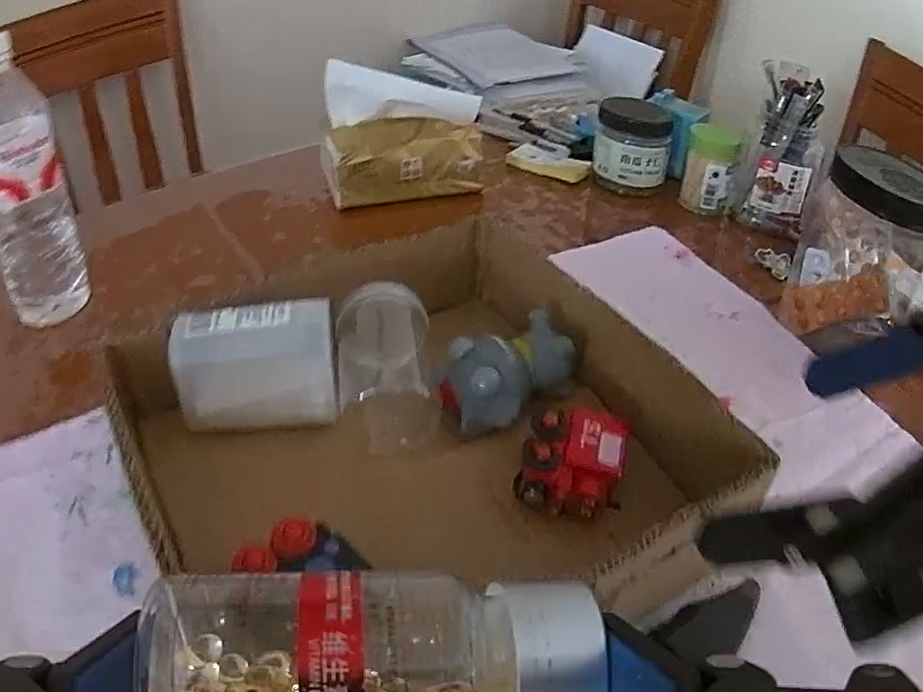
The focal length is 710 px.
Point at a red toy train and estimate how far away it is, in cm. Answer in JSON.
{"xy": [573, 455], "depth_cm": 32.2}
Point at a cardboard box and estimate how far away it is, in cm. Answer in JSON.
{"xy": [440, 506], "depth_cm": 34.6}
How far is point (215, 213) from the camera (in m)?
0.592
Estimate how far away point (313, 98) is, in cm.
129.6
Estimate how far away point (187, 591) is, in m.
0.132
